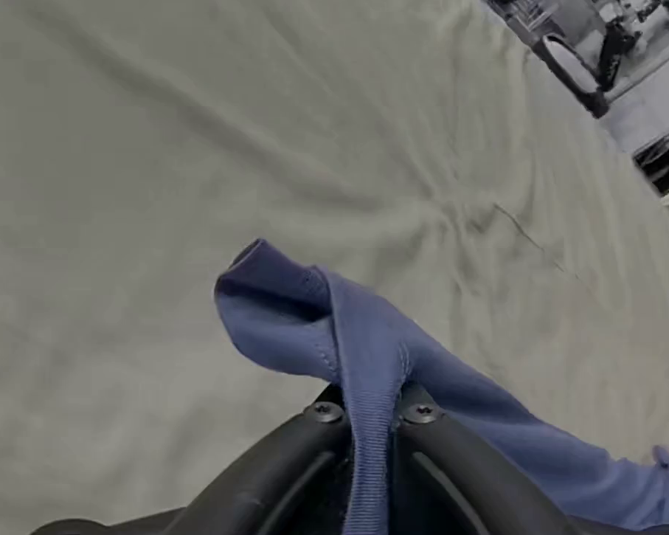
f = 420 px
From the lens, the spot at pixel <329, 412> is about 96 millimeters away.
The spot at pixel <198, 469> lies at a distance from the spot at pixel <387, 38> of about 448 millimeters.
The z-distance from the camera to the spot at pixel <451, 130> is 414 millimeters.
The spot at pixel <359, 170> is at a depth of 304 millimeters.
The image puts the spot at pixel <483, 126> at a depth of 471 millimeters.
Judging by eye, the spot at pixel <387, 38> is 425 millimeters from the camera.
